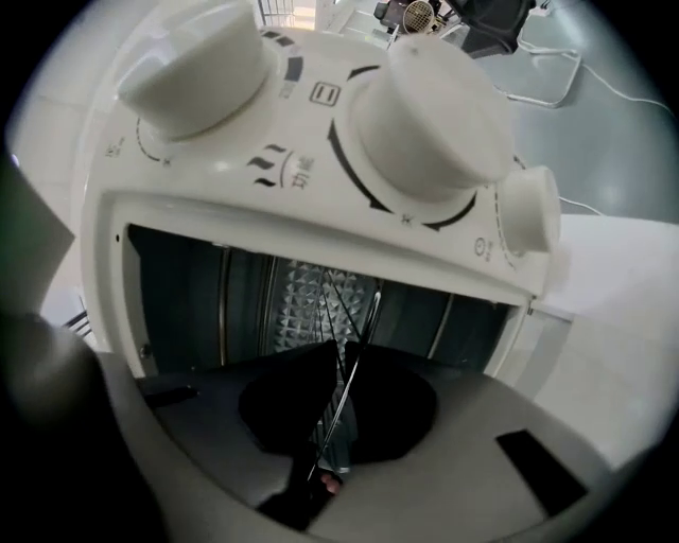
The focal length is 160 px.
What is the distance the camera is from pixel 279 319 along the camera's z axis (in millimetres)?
296

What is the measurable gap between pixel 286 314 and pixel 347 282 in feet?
0.44

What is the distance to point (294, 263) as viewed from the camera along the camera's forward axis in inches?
11.37

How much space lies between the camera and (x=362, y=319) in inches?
12.95

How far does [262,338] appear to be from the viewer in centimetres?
29.2

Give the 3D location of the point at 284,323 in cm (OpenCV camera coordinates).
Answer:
(-11.6, 11.4, 29.9)

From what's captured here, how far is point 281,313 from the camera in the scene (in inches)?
11.63

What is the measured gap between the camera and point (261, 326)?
0.941 ft

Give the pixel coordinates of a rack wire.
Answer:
[342, 408]

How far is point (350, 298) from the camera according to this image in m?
0.32

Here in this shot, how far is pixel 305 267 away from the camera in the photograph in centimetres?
29.4

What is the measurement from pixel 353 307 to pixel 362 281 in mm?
56

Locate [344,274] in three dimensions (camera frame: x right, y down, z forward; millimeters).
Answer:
(3, 14, 310)
